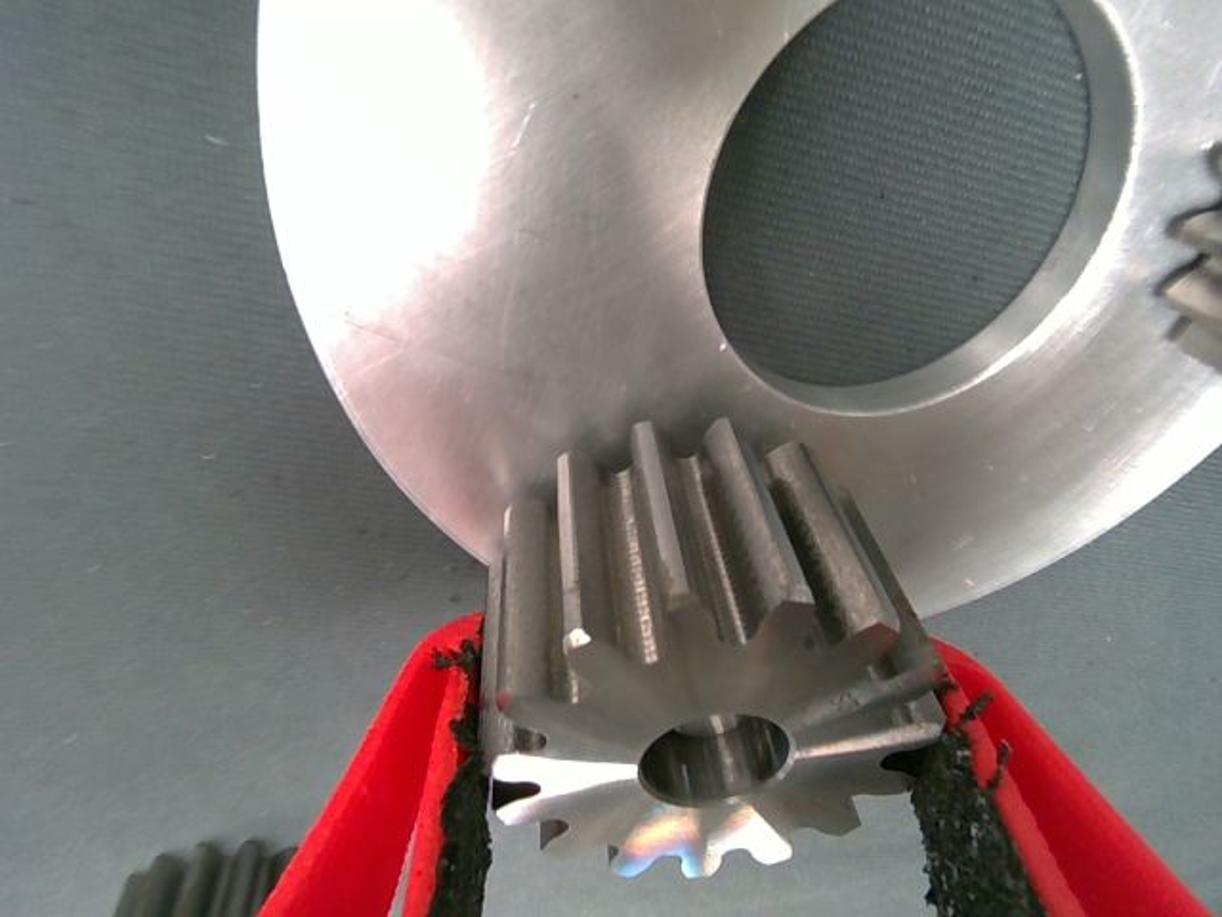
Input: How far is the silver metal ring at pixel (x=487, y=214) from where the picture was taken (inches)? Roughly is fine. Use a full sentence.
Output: The range from the camera to the silver metal ring at pixel (x=487, y=214) is 3 in.
